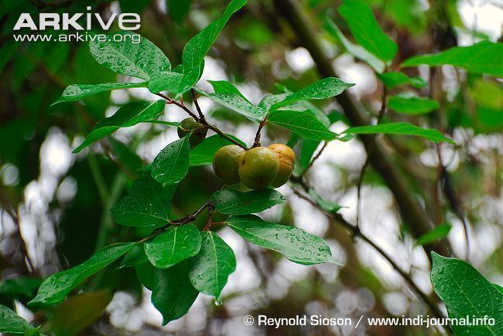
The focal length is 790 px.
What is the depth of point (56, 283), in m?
0.419
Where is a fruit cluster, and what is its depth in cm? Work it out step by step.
Position in the image: (254, 165)
Endpoints: (213, 165), (294, 165)
Span in pixels = 294 − 213 = 81 px
Real span ≈ 4.6 cm
Depth = focal length × real span / span in pixels = 790 × 4.6 / 81 = 44.9 cm
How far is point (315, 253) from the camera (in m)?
0.412
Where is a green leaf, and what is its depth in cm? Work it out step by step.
Position in the image: (282, 239)
Endpoints: (227, 219), (338, 263)
Span in pixels = √((338 − 227)² + (263 − 219)²) = 119 px
Real span ≈ 6.4 cm
Depth = focal length × real span / span in pixels = 790 × 6.4 / 119 = 42.5 cm
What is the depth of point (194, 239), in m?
0.409
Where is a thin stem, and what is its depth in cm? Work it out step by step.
Position in the image: (377, 248)
Endpoints: (293, 189), (443, 316)
Span in pixels = √((443 − 293)² + (316 − 189)²) = 197 px
Real span ≈ 14.4 cm
Depth = focal length × real span / span in pixels = 790 × 14.4 / 197 = 57.7 cm
